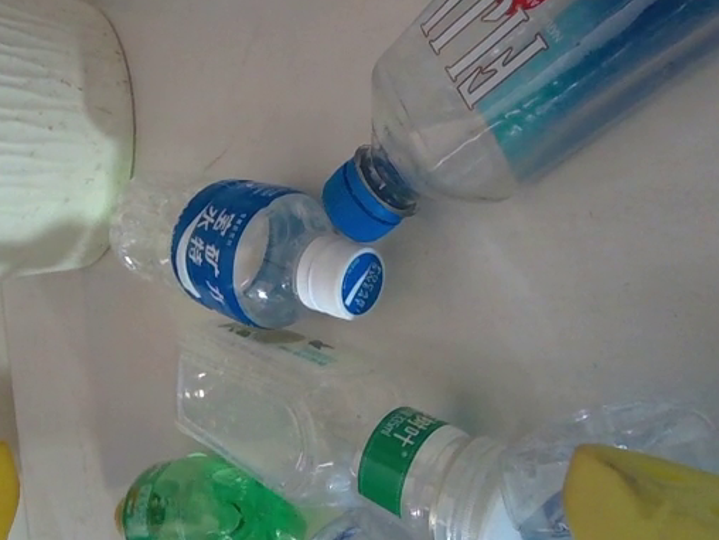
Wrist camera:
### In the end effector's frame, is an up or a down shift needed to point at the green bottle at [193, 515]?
down

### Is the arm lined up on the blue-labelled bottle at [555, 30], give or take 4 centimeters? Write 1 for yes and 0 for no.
0

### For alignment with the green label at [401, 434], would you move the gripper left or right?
right

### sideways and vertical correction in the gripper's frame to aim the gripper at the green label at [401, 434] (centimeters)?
right by 4.0 centimeters, then down by 6.8 centimeters

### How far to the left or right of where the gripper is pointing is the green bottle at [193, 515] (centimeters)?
left by 4.8 centimeters

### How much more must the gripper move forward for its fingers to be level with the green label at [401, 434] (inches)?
about 3.2 inches

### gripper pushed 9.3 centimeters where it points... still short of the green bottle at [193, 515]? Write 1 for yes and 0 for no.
1

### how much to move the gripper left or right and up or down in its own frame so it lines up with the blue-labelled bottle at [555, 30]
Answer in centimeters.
right by 6.5 centimeters, then up by 6.4 centimeters

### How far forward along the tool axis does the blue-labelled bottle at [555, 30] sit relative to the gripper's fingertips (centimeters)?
about 8.0 centimeters

